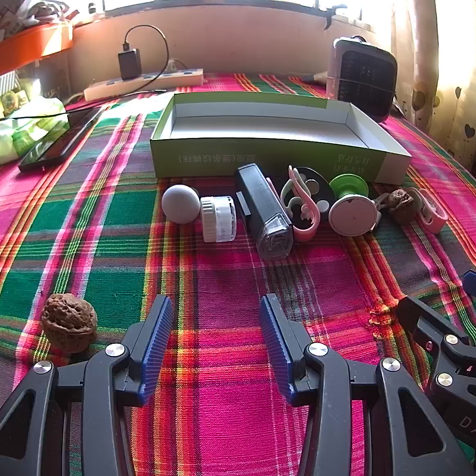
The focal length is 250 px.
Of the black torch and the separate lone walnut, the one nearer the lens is the separate lone walnut.
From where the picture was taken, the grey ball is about sixteen centimetres away.
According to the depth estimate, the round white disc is fifteen centimetres from the camera.
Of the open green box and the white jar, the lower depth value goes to the white jar.
